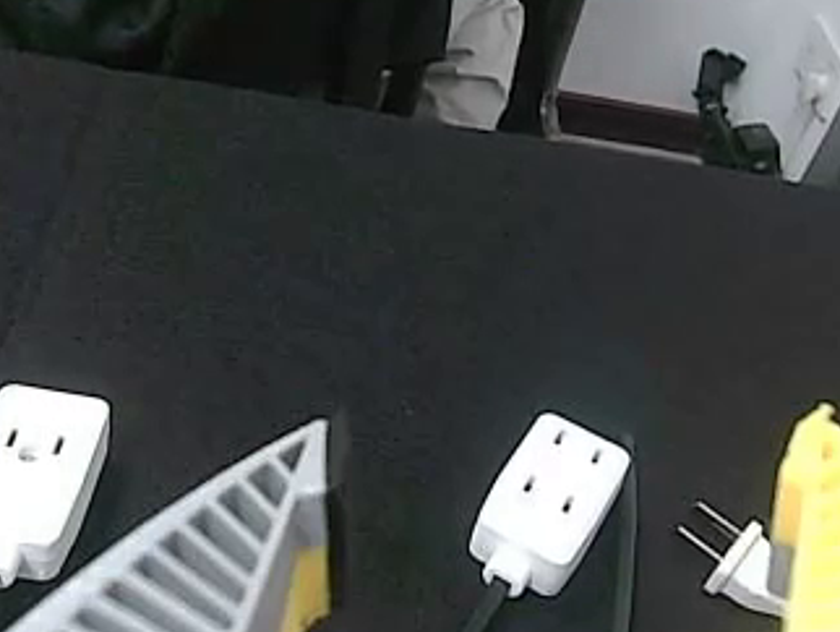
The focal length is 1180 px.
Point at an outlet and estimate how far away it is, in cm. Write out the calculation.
Position in the image: (549, 502)
Edge pixels: (495, 481), (593, 535)
Size in the image = √((593 - 495)² + (535 - 481)²) = 112 px
Actual size ≈ 3.0 cm
Distance = focal length · actual size / size in the image = 1180 · 3.0 / 112 = 31.6 cm
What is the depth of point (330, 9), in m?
0.692
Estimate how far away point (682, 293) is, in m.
0.438
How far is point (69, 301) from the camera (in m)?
0.369
